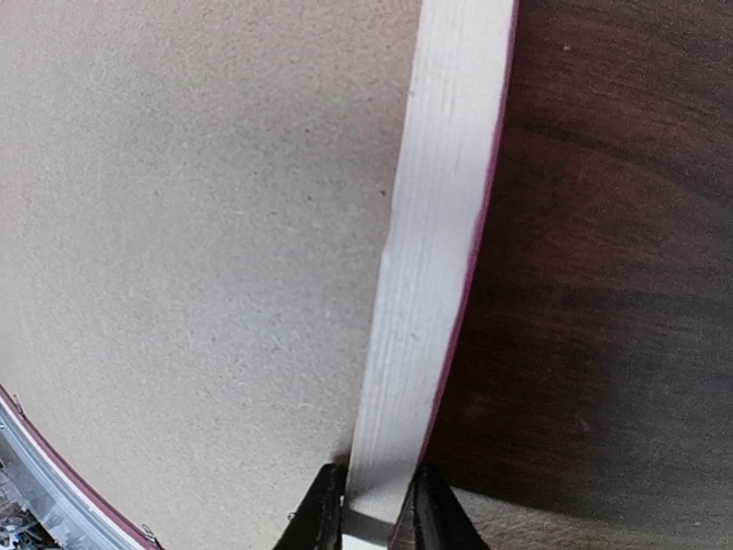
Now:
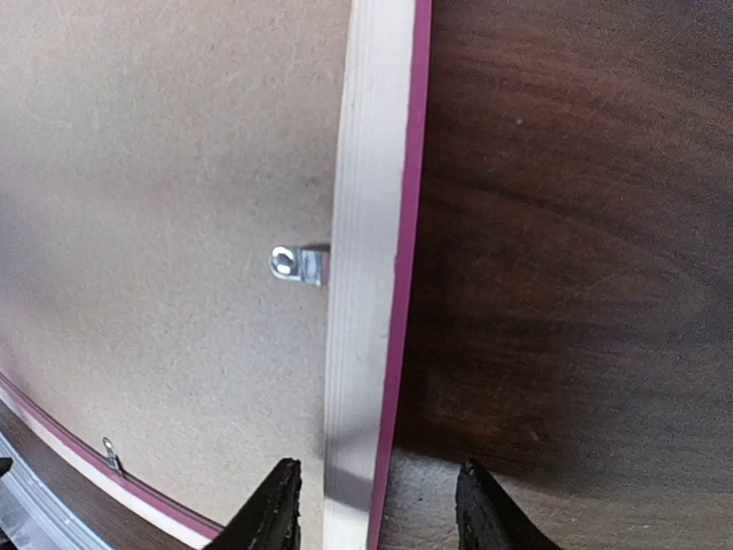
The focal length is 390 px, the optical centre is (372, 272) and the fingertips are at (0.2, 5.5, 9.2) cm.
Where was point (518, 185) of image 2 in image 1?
[570, 123]
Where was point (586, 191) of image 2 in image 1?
[650, 133]
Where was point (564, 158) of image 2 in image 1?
[622, 92]
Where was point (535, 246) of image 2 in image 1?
[591, 198]
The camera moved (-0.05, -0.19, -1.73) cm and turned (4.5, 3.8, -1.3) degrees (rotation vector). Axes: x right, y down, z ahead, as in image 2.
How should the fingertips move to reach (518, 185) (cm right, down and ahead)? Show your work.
In image 1: (570, 123)
Lens distortion: too large to triangulate
Depth: about 8.6 cm
Right of the camera: about 3.4 cm
Down from the camera: about -2.1 cm
From the fingertips = (right, down, depth) - fingertips = (3.4, -2.1, 8.6) - (0.2, 5.5, 9.2) = (3.2, -7.6, -0.6) cm
Between the fingers? no
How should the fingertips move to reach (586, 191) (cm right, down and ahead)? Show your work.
In image 1: (650, 133)
Lens distortion: too large to triangulate
Depth: about 8.1 cm
Right of the camera: about 5.1 cm
Down from the camera: about -1.9 cm
From the fingertips = (right, down, depth) - fingertips = (5.1, -1.9, 8.1) - (0.2, 5.5, 9.2) = (4.9, -7.4, -1.1) cm
Between the fingers? no
